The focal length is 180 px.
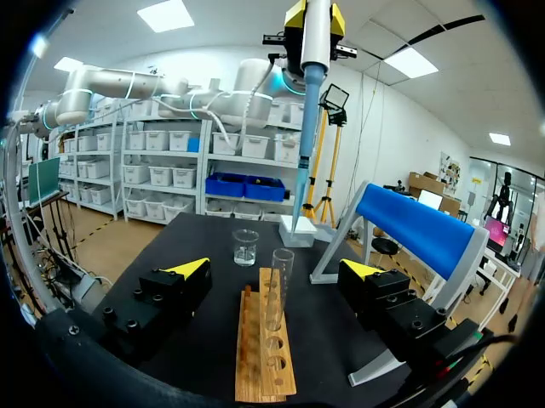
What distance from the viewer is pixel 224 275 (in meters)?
0.40

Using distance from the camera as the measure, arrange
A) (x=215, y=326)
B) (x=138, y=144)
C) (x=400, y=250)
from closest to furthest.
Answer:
(x=215, y=326) < (x=138, y=144) < (x=400, y=250)

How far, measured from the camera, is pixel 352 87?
2.18 m

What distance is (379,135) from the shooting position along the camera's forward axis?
241.6 centimetres

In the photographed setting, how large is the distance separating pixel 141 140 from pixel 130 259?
4.512 feet

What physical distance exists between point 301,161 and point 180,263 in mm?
428

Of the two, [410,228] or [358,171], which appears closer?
[410,228]

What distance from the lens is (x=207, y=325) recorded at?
24.8 cm

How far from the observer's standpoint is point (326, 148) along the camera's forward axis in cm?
236.2

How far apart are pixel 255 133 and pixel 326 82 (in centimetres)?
133.2

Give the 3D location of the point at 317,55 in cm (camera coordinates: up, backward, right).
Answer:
(11.3, -10.5, 3.2)

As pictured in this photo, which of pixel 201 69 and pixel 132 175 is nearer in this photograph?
pixel 132 175

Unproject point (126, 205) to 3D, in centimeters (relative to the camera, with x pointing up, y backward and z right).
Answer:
(-8.3, -178.2, -199.7)

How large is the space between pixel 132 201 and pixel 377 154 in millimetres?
3600

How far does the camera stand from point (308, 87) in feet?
0.39

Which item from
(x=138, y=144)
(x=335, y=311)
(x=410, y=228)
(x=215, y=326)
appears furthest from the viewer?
(x=138, y=144)

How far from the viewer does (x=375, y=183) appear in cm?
261.0

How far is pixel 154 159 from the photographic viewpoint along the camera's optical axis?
6.862 feet

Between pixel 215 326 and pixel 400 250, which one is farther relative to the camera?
pixel 400 250

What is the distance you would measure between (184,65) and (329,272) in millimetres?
2977

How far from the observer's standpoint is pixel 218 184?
1794mm

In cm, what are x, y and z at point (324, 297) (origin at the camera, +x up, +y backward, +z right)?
(-22.9, -36.0, 11.3)

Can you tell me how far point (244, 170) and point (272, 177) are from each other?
1.241ft
